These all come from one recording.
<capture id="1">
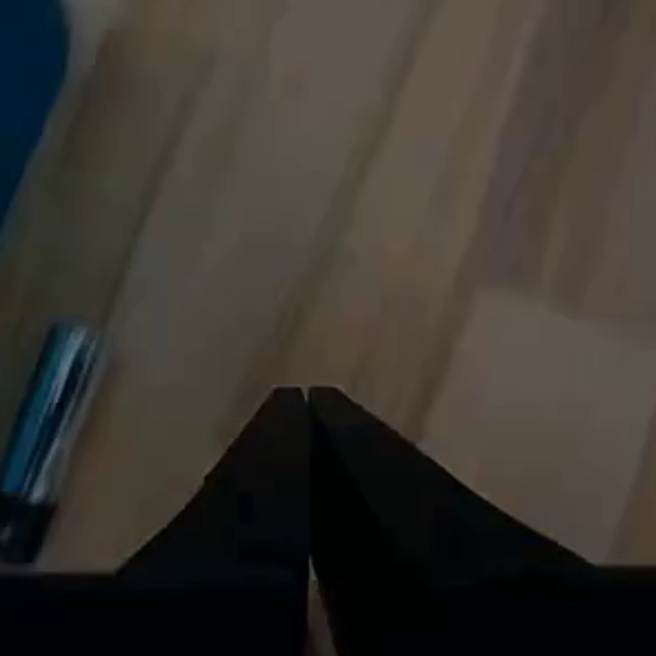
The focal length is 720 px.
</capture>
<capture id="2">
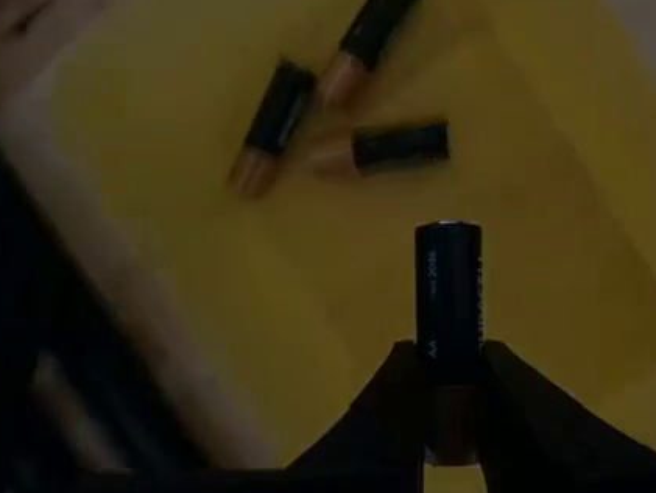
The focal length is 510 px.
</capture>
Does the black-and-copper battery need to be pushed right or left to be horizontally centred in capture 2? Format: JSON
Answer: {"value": "left"}
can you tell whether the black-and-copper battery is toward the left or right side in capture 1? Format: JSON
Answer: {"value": "left"}
